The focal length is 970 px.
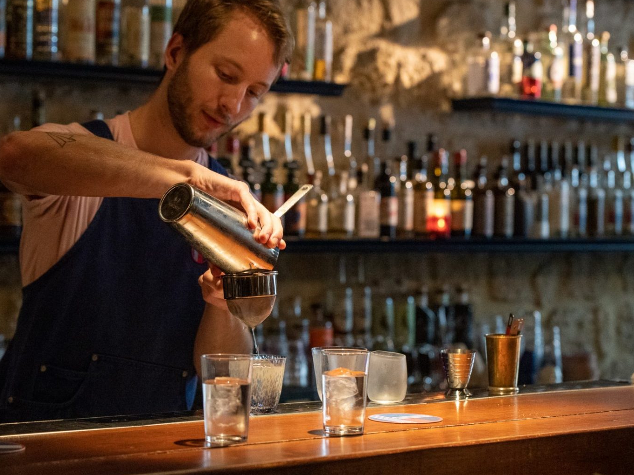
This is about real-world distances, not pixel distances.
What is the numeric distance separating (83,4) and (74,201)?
1226mm

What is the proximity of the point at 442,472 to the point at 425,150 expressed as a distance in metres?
2.65

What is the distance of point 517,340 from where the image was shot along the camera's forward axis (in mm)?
1785

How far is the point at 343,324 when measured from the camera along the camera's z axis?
3499 millimetres

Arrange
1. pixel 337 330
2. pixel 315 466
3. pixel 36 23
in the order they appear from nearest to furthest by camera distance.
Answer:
pixel 315 466
pixel 36 23
pixel 337 330

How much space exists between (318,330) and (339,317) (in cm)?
22

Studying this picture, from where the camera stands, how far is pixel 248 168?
312 centimetres

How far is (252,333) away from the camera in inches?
62.9

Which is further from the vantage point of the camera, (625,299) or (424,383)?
(625,299)

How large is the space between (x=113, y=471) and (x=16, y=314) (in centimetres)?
212

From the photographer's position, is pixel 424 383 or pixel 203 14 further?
pixel 424 383

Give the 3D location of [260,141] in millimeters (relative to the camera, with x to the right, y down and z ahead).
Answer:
(-199, -335, 3393)

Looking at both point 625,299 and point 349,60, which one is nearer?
point 349,60

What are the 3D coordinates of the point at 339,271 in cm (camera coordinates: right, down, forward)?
(8, 13, 364)

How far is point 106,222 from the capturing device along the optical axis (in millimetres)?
1942

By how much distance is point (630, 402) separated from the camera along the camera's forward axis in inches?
66.3

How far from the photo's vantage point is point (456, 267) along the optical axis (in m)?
3.94

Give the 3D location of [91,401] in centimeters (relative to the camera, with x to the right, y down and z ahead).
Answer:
(-44, 32, 190)

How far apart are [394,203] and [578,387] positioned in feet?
5.34

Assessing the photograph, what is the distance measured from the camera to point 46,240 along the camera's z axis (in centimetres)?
187

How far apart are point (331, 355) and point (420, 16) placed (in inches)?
105

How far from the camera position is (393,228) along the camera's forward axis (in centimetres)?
344

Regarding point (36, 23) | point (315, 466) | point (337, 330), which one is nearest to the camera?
point (315, 466)
